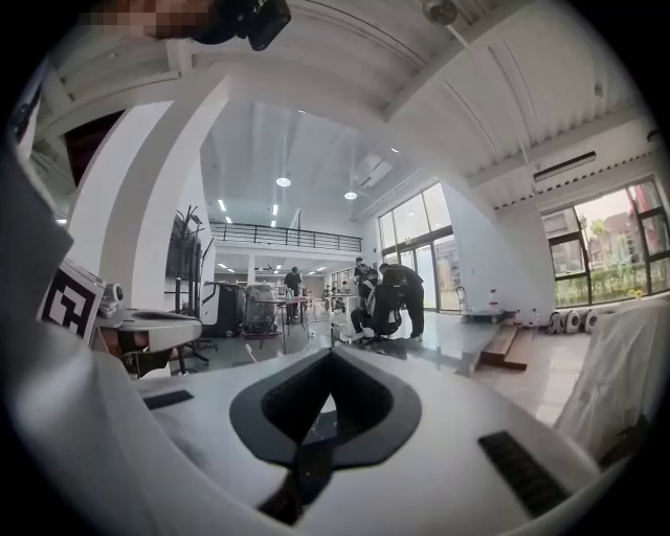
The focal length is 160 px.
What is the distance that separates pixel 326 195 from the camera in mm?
5542

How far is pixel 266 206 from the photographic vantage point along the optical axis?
5349 millimetres

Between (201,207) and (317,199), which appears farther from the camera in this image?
(317,199)

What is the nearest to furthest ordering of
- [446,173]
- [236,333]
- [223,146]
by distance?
1. [446,173]
2. [236,333]
3. [223,146]

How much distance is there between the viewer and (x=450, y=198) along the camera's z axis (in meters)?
3.313

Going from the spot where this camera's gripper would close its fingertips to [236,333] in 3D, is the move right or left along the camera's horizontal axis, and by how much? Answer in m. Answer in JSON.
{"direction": "left", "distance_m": 1.780}

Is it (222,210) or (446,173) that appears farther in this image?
(222,210)

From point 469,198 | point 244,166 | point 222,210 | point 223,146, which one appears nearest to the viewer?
point 469,198

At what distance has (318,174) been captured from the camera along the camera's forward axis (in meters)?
4.557

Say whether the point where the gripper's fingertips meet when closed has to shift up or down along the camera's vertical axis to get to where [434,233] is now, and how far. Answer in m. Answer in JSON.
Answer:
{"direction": "up", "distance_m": 0.979}

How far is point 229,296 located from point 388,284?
2.682 meters

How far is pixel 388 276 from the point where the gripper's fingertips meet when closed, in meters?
2.013

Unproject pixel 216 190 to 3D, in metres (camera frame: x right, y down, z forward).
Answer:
(-3.977, -2.583, 4.245)

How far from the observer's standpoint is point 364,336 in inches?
94.03

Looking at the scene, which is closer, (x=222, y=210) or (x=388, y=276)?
(x=388, y=276)

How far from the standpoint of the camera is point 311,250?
575.3 centimetres

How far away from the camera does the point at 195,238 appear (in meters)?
1.503

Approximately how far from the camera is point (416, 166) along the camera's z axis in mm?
3651

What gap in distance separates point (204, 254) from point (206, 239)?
0.782 meters

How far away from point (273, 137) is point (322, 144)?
4.171 ft

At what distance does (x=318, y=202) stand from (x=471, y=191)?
503.1cm

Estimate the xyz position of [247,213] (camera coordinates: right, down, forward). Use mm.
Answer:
(-3275, -2027, 5313)

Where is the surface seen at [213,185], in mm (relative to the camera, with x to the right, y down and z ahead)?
(-4003, -2671, 4086)

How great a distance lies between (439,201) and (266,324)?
514.6 centimetres

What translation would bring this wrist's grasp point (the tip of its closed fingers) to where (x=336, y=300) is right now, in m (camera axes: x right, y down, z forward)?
(0.057, 1.085, 5.110)

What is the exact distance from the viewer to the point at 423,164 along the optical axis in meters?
1.496

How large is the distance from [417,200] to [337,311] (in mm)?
4426
